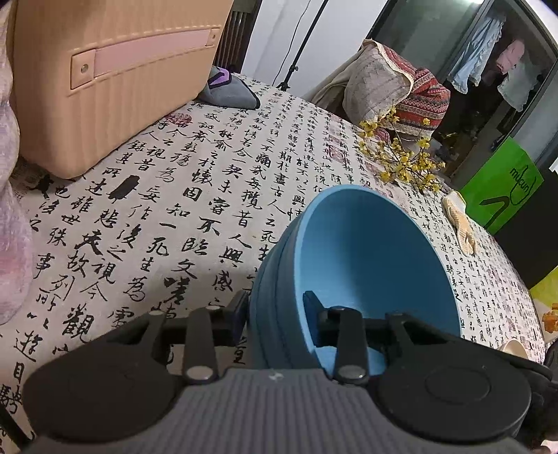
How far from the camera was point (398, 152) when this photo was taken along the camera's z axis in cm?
54.4

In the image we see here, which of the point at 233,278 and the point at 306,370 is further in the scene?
the point at 233,278

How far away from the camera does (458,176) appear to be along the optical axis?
330.9 cm

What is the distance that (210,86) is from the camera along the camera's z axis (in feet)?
1.40

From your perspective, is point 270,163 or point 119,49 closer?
point 119,49

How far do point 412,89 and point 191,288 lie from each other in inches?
43.25

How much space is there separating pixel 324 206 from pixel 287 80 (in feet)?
5.64

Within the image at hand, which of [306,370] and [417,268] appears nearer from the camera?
[306,370]

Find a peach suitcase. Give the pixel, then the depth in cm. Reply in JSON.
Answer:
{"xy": [104, 77], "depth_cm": 16.1}

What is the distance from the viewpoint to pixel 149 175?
260 millimetres

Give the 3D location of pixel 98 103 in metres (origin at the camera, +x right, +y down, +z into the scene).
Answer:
(-0.162, -0.117, 0.174)

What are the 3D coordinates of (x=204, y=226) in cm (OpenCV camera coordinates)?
(-7.0, -0.5, 24.6)

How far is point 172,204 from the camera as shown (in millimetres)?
249

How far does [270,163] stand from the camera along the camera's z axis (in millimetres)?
359

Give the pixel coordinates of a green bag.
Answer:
(505, 181)

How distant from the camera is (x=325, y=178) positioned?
39.3 centimetres

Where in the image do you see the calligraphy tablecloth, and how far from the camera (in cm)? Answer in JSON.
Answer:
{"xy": [156, 210], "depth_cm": 23.7}

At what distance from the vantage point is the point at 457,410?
36mm

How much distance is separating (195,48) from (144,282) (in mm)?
302

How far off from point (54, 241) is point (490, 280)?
756 mm
